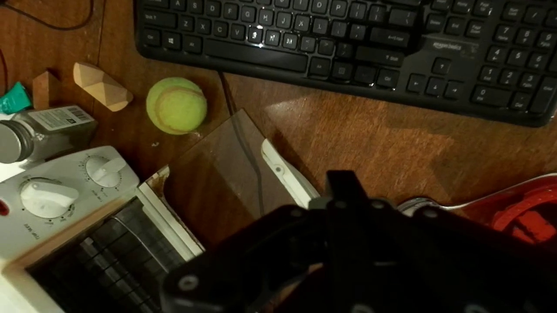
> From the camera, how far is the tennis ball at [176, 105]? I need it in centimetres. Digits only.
33.0
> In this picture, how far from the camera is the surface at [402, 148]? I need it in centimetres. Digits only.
36.3
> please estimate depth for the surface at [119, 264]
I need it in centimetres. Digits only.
40.3
